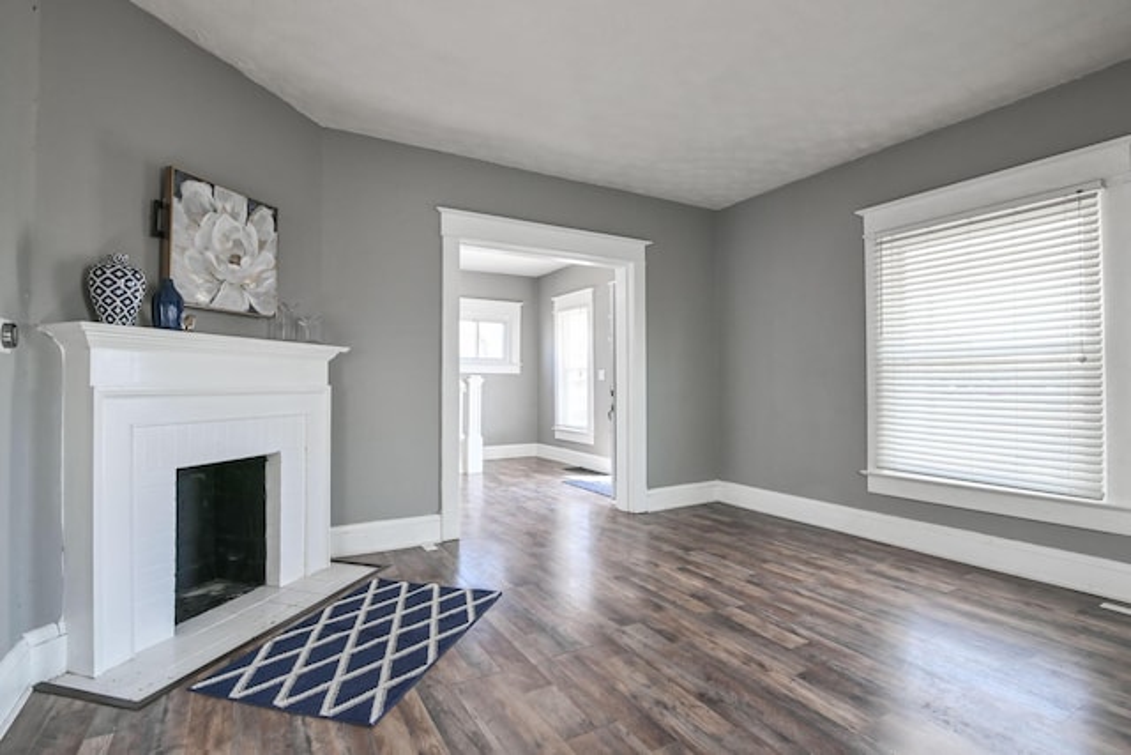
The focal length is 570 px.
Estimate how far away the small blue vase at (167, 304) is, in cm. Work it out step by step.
Endpoints: (169, 278), (166, 329)
Real span: about 21.5 cm
Apparent span = sqrt((169 - 166)^2 + (329 - 278)^2) = 51 px
Depth = focal length * real span / apparent span = 570 * 21.5 / 51 = 240.3 cm
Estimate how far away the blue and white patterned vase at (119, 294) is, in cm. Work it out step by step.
Endpoints: (116, 253), (116, 325)
Real span: about 27.3 cm
Apparent span = 325 - 253 = 72 px
Depth = focal length * real span / apparent span = 570 * 27.3 / 72 = 216.1 cm
